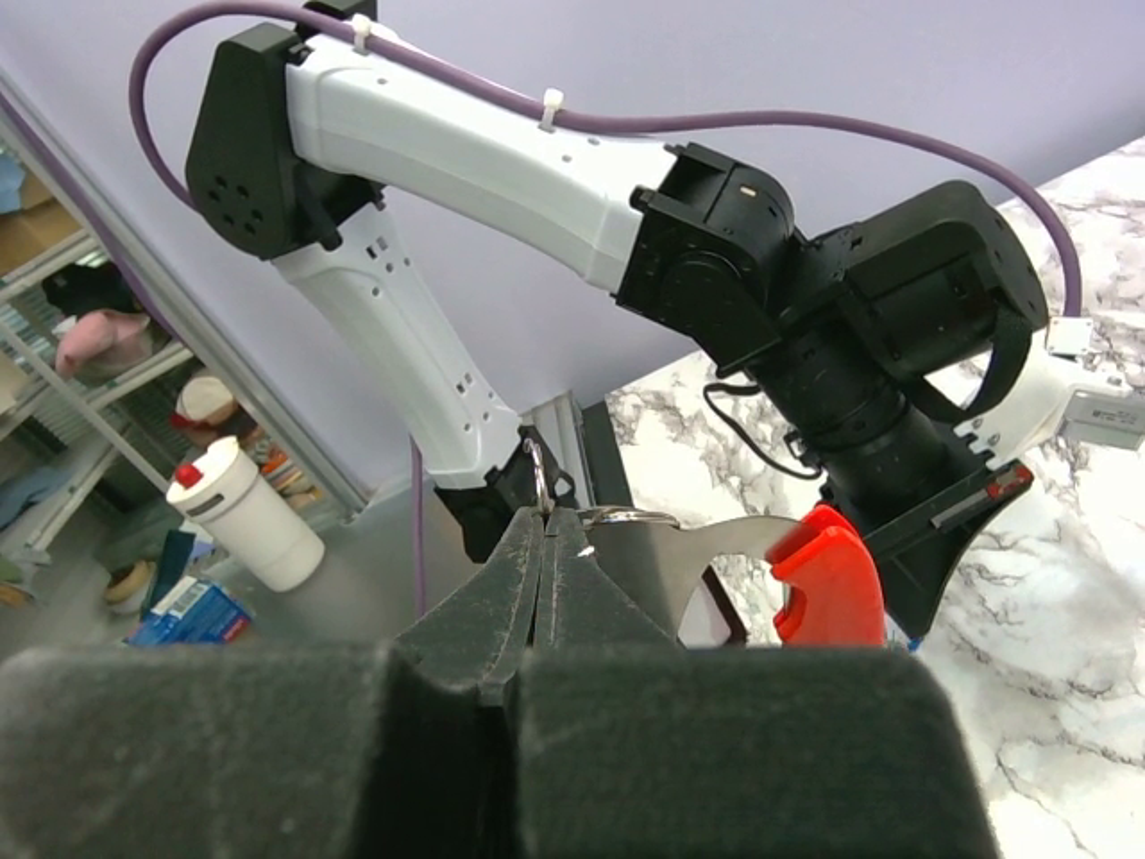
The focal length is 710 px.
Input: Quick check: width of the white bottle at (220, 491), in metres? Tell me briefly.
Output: The width of the white bottle at (220, 491) is 0.08 metres.
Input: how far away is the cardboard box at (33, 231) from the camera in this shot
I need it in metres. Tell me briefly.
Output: Along the camera's viewing axis, the cardboard box at (33, 231) is 1.99 metres out.
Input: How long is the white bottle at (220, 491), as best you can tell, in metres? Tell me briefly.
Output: The longest side of the white bottle at (220, 491) is approximately 0.17 metres.
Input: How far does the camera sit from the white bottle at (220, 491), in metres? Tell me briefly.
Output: In this image, the depth of the white bottle at (220, 491) is roughly 0.71 metres.
